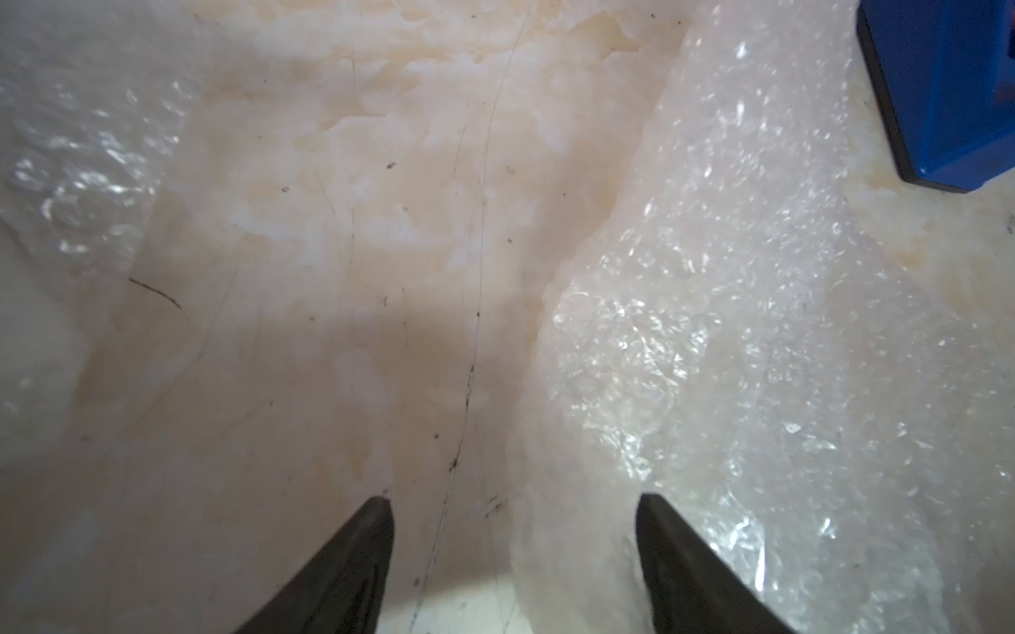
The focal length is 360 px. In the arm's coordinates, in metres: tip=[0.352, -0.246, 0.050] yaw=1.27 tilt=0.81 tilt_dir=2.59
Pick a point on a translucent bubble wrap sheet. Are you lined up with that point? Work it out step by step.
Translucent bubble wrap sheet: at (100, 62)
Spot straight below the gripper: (485, 494)
Error right in the image ≈ -0.149 m
Error up in the image ≈ 0.141 m
Image right, in the arm's axes = (cos(yaw), sin(yaw)) = (cos(1.27), sin(1.27)) = (0.296, 0.955)
Image up, in the arm's axes = (-sin(yaw), cos(yaw)) = (-0.955, 0.296)
Move = error right × image right + error up × image up = -0.149 × (0.296, 0.955) + 0.141 × (-0.955, 0.296) = (-0.179, -0.101) m
Target = tip + move = (0.352, -0.246) + (-0.179, -0.101) = (0.173, -0.347) m
Distance to move = √((-0.179)² + (-0.101)²) = 0.206 m
Lined up (within 0.02 m)? 0.206 ≥ 0.02, so no
